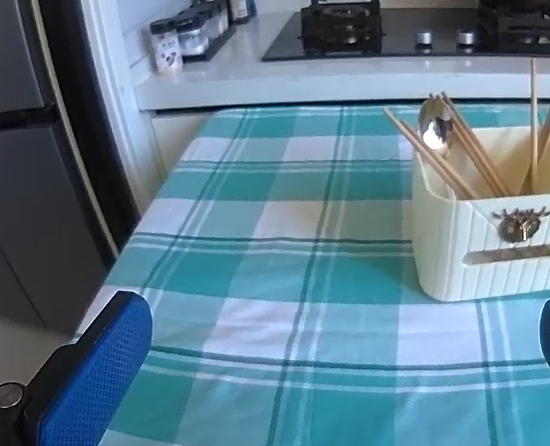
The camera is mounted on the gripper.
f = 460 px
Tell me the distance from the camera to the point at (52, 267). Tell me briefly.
Estimated at 119.0 cm.

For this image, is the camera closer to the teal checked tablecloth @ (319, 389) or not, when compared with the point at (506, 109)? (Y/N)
Y

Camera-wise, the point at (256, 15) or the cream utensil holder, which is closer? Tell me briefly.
Pretty sure it's the cream utensil holder.

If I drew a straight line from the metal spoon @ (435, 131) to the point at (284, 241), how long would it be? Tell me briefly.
Somewhere around 21.3 cm.

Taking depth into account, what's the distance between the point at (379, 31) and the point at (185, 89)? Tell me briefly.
I get 45.0 cm.

